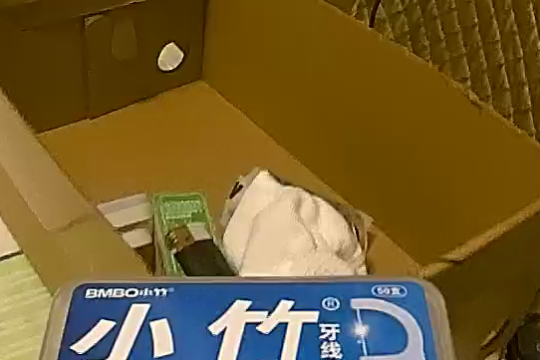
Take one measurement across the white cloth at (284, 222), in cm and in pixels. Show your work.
Real size ≈ 6.6 cm
Edges: (226, 222), (347, 222)
Size in pixels = 347 - 226 = 121 px
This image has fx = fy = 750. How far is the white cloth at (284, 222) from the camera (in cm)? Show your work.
Distance = focal length × real size / size in pixels = 750 × 6.6 / 121 = 40.9 cm
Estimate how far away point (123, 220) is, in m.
0.40
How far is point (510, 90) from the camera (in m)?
0.82
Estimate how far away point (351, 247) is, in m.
0.39
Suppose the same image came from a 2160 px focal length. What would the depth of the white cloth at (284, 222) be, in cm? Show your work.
Distance = focal length × real size / size in pixels = 2160 × 6.6 / 121 = 117.8 cm
